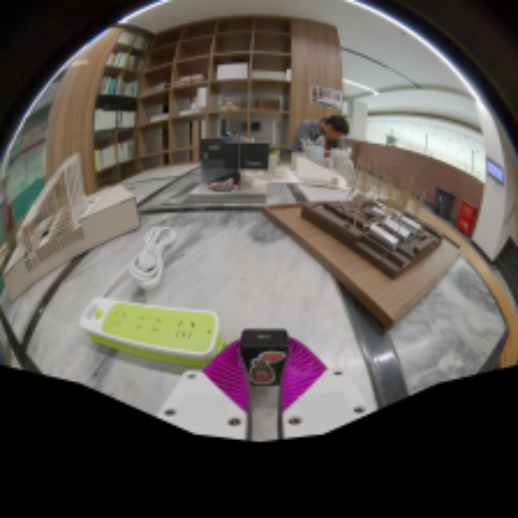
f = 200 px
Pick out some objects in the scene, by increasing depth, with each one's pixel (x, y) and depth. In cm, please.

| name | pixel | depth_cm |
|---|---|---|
| green white power strip | [186, 336] | 18.7 |
| wooden board | [387, 299] | 26.9 |
| brown architectural model | [394, 241] | 34.9 |

